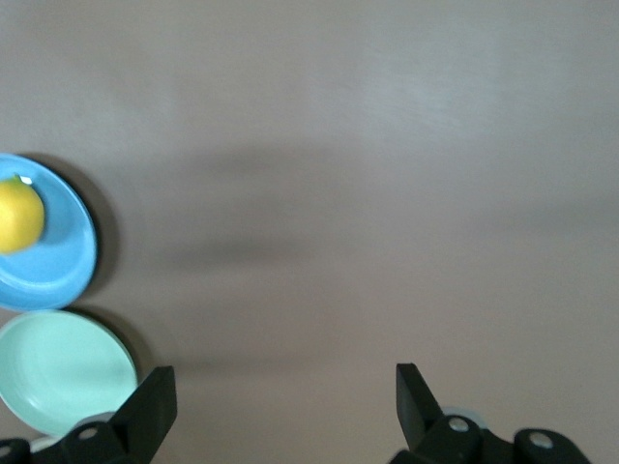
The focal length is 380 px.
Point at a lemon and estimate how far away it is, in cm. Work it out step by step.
Position in the image: (17, 214)
Edges: (22, 178), (22, 249)
Span in the image = 249 - 178 = 71 px
Actual span ≈ 8.1 cm
Distance from the camera = focal length · actual span / span in the image = 380 · 8.1 / 71 = 43.4 cm
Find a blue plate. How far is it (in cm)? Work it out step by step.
Position in the image: (59, 262)
Edges: (48, 169), (48, 308)
Span in the image = 308 - 169 = 139 px
Actual span ≈ 16.9 cm
Distance from the camera = focal length · actual span / span in the image = 380 · 16.9 / 139 = 46.2 cm
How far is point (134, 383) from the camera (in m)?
0.48
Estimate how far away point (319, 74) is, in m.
0.39
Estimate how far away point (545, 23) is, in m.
0.37
